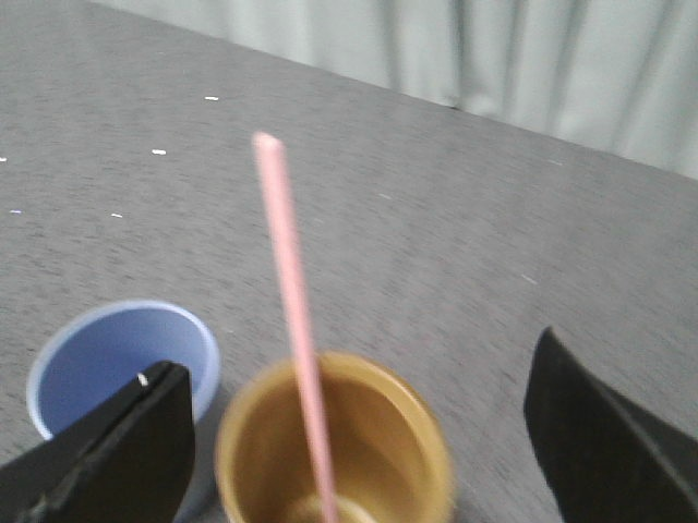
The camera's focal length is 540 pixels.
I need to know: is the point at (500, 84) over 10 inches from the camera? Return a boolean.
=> true
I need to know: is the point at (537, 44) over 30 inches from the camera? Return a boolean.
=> false
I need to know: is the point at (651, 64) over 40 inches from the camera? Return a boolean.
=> false
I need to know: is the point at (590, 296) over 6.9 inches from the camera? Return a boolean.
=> true
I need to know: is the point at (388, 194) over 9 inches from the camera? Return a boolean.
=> true
